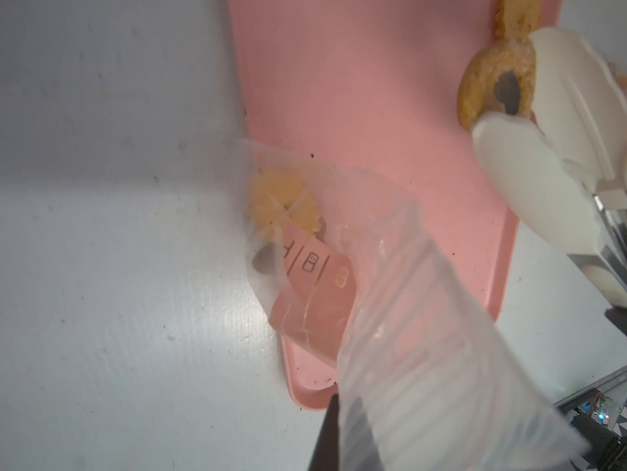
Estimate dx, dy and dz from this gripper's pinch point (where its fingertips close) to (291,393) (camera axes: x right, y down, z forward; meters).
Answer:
(-0.022, 0.061, 0.109)

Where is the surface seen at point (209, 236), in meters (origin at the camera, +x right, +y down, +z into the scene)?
(-0.060, 0.001, 0.157)

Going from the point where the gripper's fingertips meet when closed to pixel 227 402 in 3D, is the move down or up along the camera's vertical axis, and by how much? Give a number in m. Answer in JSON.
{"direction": "down", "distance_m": 0.060}

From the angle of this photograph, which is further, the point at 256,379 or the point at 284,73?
the point at 256,379

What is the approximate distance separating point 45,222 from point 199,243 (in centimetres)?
6.5

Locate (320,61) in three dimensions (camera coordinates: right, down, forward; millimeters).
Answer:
(5, -91, 151)

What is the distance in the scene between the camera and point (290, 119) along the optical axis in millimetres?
154

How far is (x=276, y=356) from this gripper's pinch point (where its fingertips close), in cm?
11.3

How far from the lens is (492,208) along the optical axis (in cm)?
23.2

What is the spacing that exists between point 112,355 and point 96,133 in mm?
113

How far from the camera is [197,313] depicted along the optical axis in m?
0.17

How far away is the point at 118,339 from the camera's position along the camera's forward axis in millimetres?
154

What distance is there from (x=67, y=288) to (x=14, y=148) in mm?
63

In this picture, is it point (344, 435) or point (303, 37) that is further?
point (303, 37)

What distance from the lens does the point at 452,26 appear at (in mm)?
172

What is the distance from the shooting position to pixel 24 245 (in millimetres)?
130

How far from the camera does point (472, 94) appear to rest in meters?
0.13

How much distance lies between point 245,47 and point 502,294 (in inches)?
11.67

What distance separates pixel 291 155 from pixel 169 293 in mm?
105

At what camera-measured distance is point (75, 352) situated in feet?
0.49

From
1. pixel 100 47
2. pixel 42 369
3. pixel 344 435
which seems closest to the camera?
pixel 344 435

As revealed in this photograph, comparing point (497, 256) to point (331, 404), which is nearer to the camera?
point (331, 404)

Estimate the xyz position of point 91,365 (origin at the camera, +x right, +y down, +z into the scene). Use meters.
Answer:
(-0.125, 0.069, 0.153)

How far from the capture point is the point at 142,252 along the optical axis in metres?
0.15

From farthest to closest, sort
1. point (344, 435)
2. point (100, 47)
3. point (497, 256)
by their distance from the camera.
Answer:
point (497, 256) > point (100, 47) > point (344, 435)

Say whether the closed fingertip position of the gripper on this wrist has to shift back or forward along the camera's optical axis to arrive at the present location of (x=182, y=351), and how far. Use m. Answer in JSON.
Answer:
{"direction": "forward", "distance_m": 0.076}

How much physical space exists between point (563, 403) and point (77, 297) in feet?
2.22
